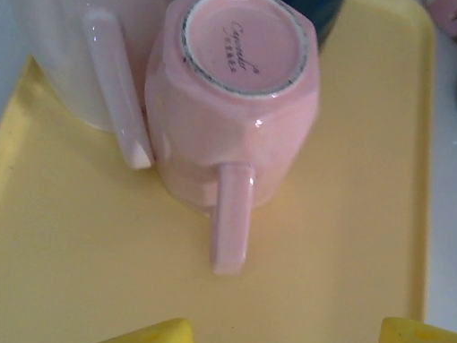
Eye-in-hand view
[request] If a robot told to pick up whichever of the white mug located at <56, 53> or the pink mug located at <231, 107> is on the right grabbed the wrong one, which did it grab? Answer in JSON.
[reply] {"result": "the white mug"}
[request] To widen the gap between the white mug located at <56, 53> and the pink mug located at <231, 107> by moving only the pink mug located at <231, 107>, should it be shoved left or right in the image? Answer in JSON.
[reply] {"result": "right"}
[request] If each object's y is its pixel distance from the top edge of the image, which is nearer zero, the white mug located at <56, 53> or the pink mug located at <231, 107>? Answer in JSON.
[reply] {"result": "the white mug"}
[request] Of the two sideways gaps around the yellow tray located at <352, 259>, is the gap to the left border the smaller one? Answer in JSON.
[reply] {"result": "no"}
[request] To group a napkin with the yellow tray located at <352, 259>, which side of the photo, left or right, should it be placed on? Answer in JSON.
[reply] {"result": "right"}
